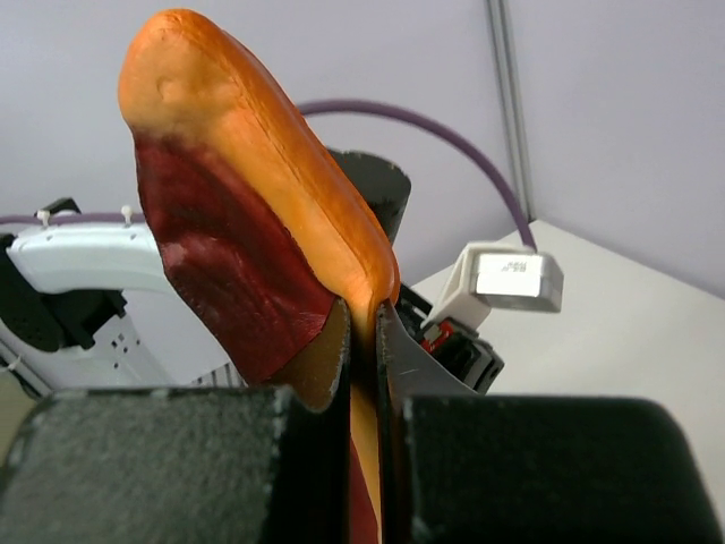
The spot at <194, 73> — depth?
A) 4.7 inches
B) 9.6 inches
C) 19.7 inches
A
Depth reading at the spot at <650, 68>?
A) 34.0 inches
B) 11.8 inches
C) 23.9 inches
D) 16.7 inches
C
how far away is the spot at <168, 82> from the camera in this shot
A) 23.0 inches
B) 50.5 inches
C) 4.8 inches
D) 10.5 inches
C
